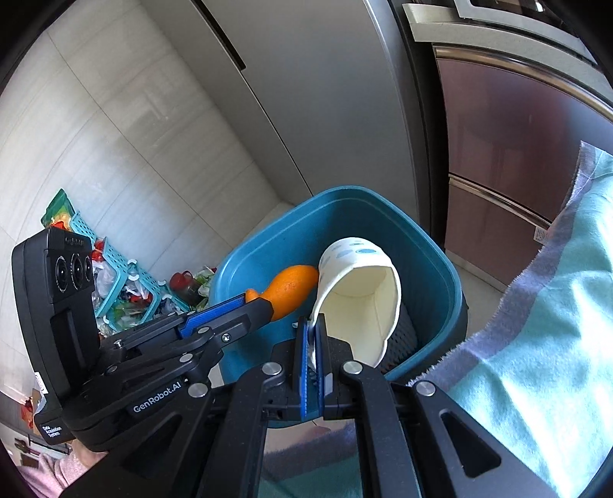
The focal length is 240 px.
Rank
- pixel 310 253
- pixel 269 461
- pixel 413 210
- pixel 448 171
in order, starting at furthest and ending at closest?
1. pixel 413 210
2. pixel 448 171
3. pixel 310 253
4. pixel 269 461

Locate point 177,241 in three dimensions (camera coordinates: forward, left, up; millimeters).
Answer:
(1131, 707, 130)

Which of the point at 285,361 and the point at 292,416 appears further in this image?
the point at 285,361

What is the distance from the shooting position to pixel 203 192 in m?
1.103

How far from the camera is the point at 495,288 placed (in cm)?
61.8

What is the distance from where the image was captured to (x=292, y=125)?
2.192 ft

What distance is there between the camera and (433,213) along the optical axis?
629mm

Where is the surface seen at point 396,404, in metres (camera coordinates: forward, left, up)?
(0.064, -0.029, -0.046)

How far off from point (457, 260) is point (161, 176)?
1310 millimetres

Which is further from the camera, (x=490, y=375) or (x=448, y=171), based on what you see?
(x=448, y=171)

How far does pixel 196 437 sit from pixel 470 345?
114 millimetres

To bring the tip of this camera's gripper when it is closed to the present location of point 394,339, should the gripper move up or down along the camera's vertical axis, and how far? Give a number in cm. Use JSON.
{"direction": "down", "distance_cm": 5.7}

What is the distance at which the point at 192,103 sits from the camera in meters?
0.818

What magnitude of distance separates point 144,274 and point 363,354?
48.29 inches

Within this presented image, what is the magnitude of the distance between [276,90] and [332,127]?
0.219 metres

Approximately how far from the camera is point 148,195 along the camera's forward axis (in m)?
0.915

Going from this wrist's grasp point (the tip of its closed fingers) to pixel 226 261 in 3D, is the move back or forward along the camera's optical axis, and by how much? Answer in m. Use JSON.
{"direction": "forward", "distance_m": 0.115}

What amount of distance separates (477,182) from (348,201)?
1.393ft

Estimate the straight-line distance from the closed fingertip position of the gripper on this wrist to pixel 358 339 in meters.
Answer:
0.033

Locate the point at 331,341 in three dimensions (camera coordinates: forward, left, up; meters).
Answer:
(0.098, -0.010, -0.033)

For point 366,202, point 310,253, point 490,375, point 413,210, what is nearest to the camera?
point 490,375

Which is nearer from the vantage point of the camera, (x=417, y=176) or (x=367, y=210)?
(x=367, y=210)

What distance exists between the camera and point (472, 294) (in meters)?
0.654

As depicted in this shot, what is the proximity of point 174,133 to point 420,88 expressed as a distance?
1.031 metres

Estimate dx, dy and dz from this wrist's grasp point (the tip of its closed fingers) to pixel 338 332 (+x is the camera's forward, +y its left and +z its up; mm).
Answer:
(14, -18, -6)

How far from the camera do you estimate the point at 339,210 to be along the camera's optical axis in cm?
26.1

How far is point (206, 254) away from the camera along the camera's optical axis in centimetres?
128.8
